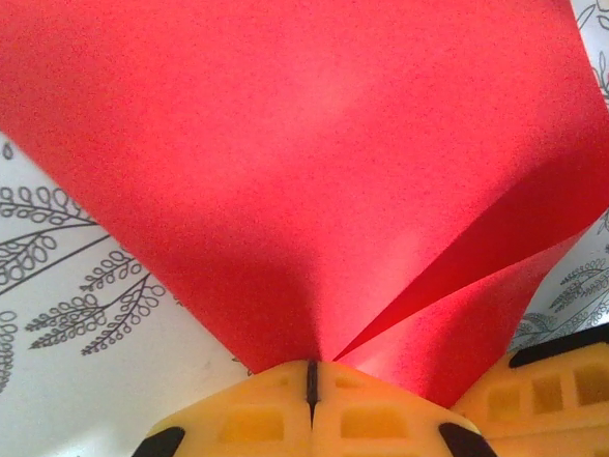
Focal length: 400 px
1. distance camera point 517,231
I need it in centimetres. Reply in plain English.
The z-distance from the camera to point 517,231 is 10.5 centimetres.
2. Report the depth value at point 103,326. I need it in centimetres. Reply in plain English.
The range from the camera to point 103,326 is 7.1 centimetres.
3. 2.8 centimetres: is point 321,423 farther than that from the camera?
Yep
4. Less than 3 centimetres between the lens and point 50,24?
Nope
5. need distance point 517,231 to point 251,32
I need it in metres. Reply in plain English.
Going straight from point 517,231 to point 251,32 covers 0.082 metres.
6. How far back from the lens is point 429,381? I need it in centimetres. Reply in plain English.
Point 429,381 appears at a camera distance of 10.9 centimetres.
